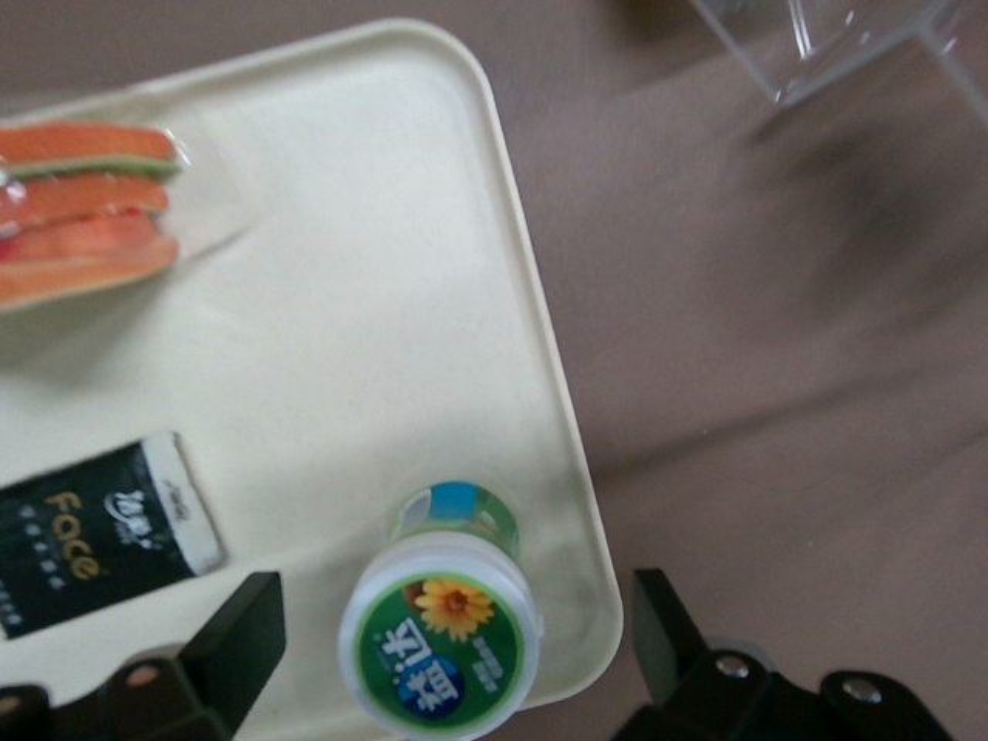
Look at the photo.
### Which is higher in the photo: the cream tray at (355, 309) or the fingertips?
the cream tray at (355, 309)

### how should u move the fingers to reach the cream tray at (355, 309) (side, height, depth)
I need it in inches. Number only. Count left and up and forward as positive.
[1.9, 2.6, 3.4]

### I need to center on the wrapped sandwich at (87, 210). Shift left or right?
left

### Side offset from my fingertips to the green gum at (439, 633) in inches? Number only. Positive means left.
0.3

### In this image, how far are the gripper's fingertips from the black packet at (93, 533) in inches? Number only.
5.7

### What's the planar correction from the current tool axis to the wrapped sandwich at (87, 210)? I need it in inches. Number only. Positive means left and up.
[4.9, 3.9]

